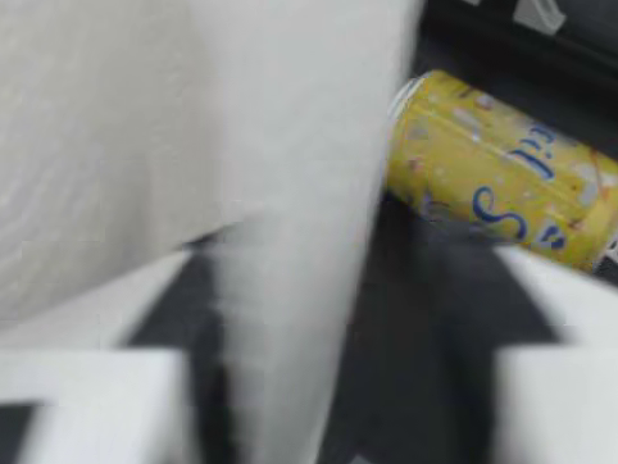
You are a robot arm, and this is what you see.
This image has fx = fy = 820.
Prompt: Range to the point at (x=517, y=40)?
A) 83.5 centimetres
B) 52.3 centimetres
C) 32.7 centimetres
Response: B

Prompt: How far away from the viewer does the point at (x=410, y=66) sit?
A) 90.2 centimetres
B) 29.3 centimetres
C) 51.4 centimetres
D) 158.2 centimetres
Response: C

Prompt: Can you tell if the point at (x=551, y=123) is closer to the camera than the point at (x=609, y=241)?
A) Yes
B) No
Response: B

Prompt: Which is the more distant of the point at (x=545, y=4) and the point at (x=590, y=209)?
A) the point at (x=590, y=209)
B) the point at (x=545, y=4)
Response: B

